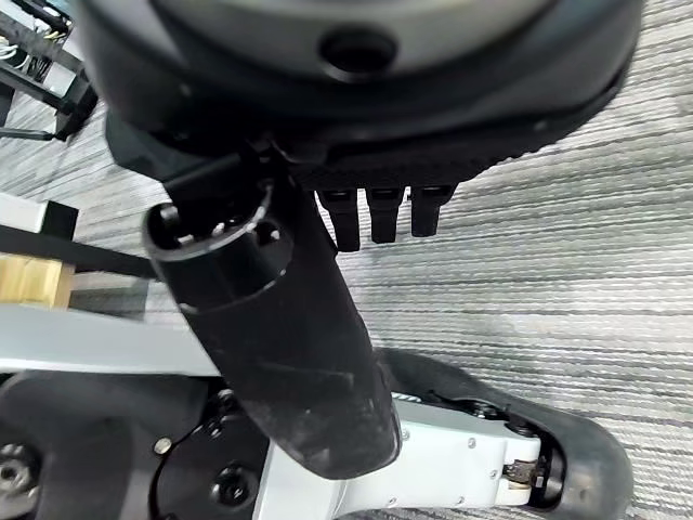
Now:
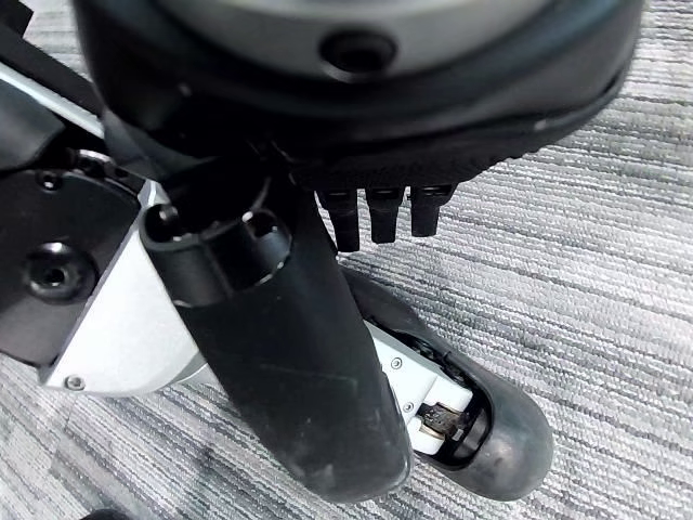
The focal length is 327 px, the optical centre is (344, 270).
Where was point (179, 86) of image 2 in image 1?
on the gripper
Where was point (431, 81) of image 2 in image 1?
on the gripper
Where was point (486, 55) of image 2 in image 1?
on the gripper
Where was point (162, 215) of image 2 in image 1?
on the gripper
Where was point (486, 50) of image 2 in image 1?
on the gripper
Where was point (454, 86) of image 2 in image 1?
on the gripper
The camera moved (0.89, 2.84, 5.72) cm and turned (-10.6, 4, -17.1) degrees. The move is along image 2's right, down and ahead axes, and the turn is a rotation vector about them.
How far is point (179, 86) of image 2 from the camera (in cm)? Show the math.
Same point in image 1: it moves with the camera, so can't triangulate
Estimated depth ≈ 4.7 cm
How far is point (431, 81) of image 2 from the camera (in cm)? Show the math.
Same point in image 1: it moves with the camera, so can't triangulate
Estimated depth ≈ 4.6 cm
